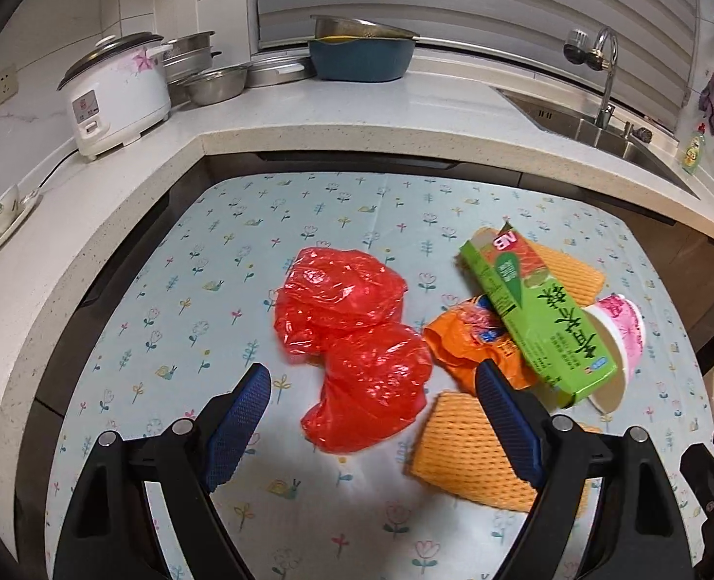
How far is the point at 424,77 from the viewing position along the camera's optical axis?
64.4cm

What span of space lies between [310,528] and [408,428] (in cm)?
9.3

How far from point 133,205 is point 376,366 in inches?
13.24

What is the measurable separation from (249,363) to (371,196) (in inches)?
9.63

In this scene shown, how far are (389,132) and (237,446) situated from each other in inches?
15.13

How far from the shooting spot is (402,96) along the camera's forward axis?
1.560 ft

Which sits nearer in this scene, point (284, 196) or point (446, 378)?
point (446, 378)

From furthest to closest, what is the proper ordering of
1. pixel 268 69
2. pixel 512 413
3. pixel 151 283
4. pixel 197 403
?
pixel 268 69, pixel 151 283, pixel 197 403, pixel 512 413

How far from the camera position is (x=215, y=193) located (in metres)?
0.39

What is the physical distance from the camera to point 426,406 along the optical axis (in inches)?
7.42

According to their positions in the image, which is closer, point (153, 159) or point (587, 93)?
point (153, 159)

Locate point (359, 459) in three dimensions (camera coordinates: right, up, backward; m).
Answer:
(0.001, -0.107, -0.167)

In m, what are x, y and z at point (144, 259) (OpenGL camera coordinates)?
(-0.267, 0.035, -0.305)

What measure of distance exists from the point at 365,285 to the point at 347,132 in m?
0.27

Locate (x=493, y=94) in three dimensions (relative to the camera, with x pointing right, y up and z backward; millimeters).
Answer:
(334, 484, -569)

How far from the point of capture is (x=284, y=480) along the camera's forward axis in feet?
0.52

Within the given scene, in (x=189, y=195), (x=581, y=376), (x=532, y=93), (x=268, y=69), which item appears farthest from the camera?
(x=532, y=93)

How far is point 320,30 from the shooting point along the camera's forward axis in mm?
490

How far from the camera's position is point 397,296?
19.2 cm

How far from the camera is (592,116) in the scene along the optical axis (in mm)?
642

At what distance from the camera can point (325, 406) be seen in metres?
0.16

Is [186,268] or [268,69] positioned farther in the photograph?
[268,69]

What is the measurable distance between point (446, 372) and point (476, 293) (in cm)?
8.5
